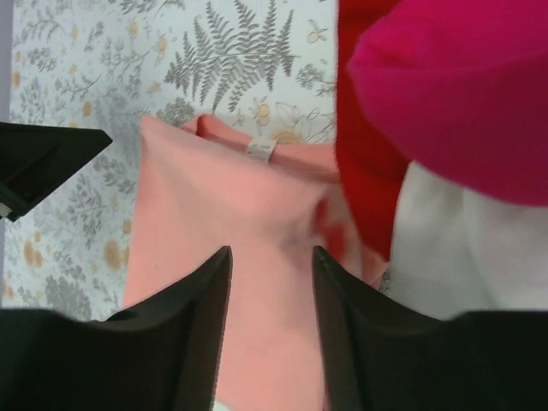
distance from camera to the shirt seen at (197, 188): 284 mm.
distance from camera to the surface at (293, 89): 260 mm.
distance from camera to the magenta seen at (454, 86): 82 mm.
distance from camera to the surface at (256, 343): 264 mm.
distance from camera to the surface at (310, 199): 224 mm.
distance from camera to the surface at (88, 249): 464 mm.
